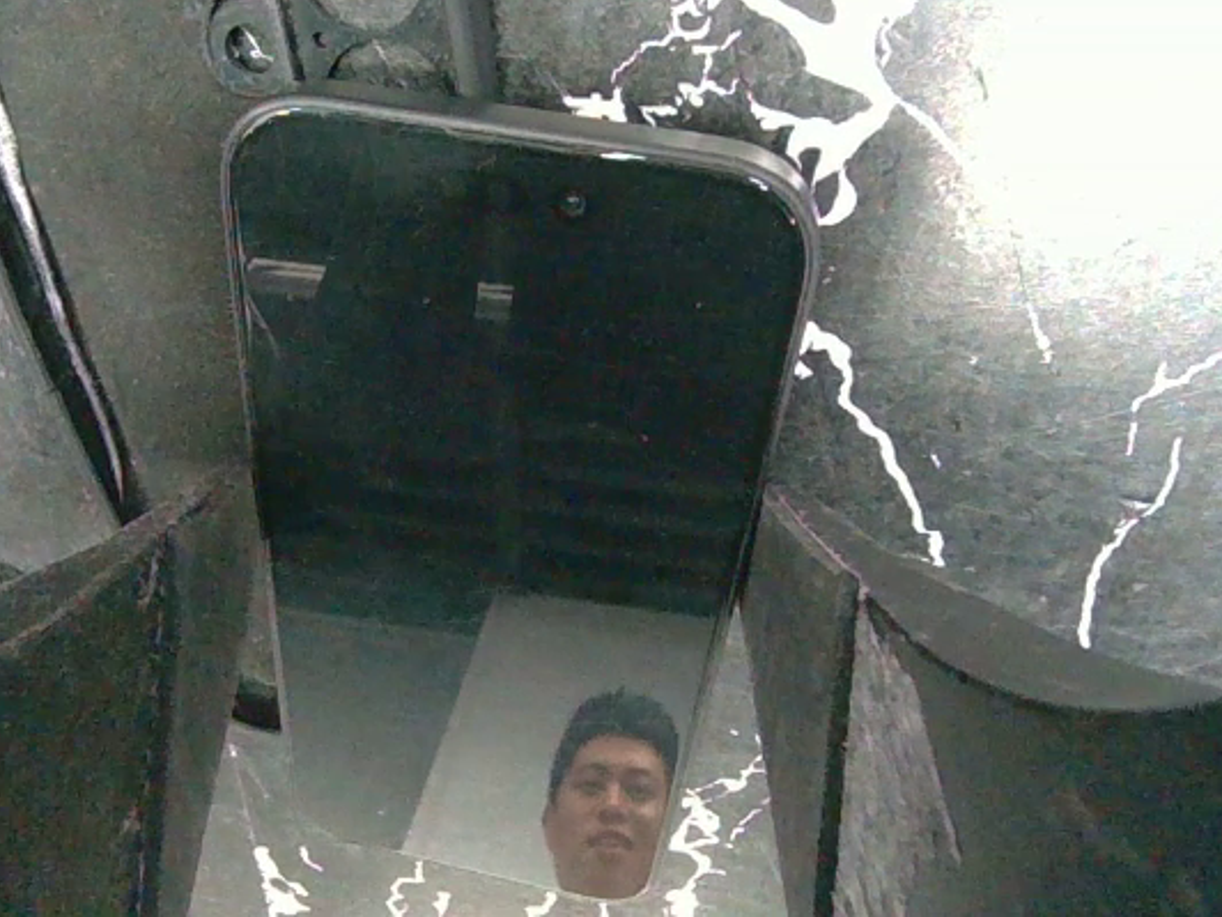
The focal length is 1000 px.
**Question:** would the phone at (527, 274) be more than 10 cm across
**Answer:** no

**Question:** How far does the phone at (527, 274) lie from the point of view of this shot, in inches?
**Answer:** Maybe 4.6 in.

